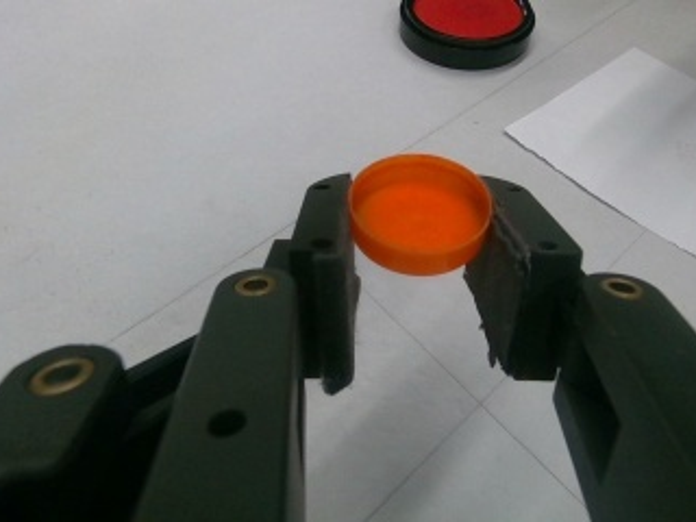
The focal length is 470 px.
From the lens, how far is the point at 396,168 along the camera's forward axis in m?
0.087

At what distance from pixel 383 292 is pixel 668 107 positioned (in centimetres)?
16.9

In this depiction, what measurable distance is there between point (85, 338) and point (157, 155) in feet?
0.270

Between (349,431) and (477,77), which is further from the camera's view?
(477,77)

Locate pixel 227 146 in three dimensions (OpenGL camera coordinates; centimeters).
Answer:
(-5.0, 4.8, -20.3)

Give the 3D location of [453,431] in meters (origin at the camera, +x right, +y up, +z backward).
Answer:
(0.031, -0.050, -0.136)

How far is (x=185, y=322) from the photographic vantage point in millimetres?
158

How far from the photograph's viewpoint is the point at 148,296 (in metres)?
0.164

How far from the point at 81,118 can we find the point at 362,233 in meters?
0.189

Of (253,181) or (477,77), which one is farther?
(477,77)

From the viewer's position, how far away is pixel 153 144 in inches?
8.05

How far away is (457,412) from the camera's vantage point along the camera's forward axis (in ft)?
0.455

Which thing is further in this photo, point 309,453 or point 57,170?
point 57,170

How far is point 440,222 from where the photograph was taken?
8.4cm

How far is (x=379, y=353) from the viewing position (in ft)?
0.492

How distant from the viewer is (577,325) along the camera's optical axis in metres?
0.069

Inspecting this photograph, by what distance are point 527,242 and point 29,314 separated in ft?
0.527

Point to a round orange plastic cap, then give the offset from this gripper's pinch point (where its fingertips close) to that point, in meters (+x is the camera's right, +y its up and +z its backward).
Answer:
(420, 214), offset (0.001, 0.004, 0.022)
